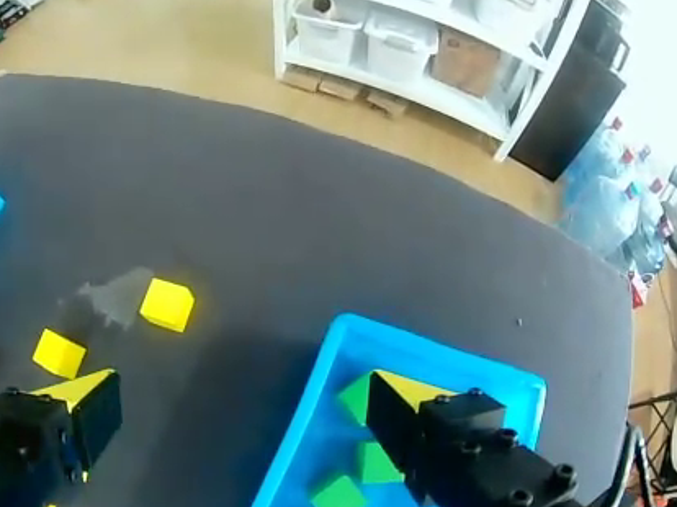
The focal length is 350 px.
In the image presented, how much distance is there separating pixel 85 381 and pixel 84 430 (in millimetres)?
18

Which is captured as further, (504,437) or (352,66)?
(352,66)

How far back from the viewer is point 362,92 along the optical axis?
4.857 feet

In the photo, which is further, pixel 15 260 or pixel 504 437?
pixel 15 260

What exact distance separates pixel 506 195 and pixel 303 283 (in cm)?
131.8

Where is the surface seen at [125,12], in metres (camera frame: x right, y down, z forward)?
(-1.450, -1.850, 1.741)

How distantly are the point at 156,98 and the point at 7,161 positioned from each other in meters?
0.231

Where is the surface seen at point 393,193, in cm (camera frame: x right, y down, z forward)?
(5.6, -5.9, 34.3)

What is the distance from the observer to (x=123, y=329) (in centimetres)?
24.0

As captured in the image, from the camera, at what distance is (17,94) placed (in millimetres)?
346

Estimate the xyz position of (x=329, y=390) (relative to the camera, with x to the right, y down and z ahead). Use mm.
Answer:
(-3, 102, 246)

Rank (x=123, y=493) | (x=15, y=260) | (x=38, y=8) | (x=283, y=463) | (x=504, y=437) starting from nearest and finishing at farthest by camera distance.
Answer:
(x=504, y=437) → (x=283, y=463) → (x=123, y=493) → (x=15, y=260) → (x=38, y=8)

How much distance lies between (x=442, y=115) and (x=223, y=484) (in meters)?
1.632

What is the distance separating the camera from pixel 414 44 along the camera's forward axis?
1135 mm

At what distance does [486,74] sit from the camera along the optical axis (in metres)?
1.244

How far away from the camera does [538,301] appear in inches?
12.46

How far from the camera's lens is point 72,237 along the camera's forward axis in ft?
0.871

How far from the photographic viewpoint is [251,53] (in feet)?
5.099

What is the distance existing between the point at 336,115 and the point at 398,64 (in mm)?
352

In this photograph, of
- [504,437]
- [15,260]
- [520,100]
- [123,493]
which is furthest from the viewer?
[520,100]

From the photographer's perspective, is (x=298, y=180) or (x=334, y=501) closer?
(x=334, y=501)

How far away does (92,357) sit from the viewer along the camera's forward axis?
224 millimetres
